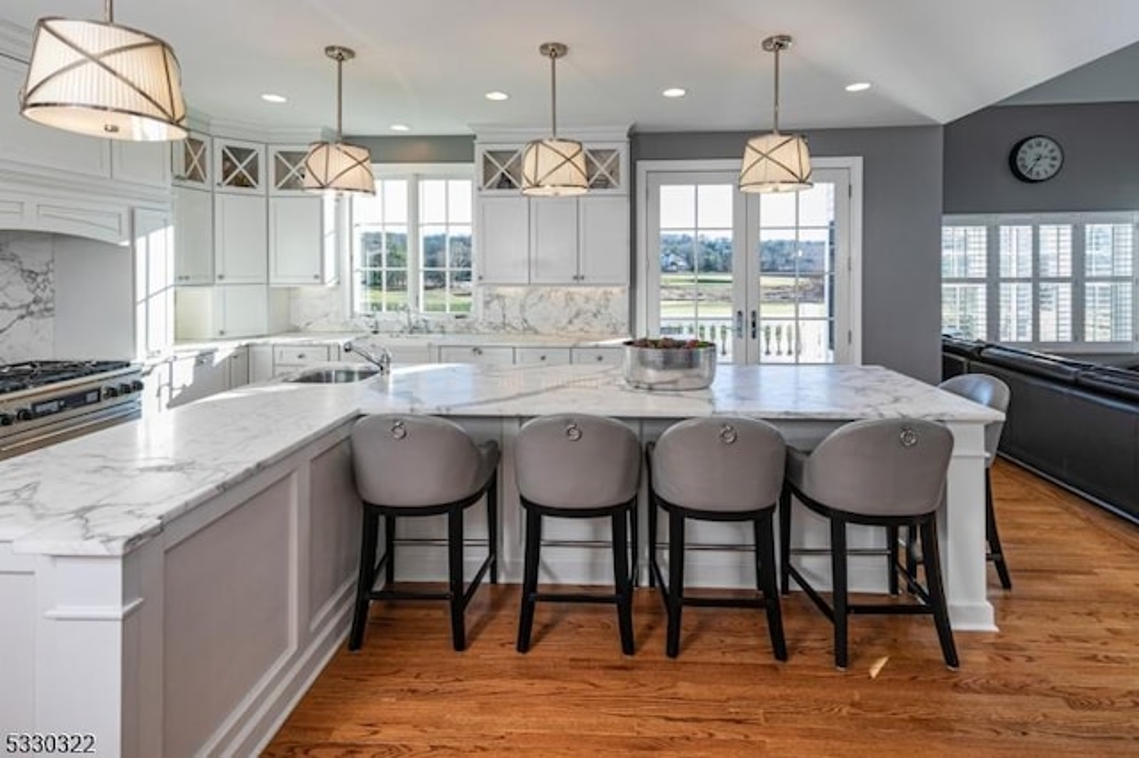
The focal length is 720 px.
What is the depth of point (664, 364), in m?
3.07
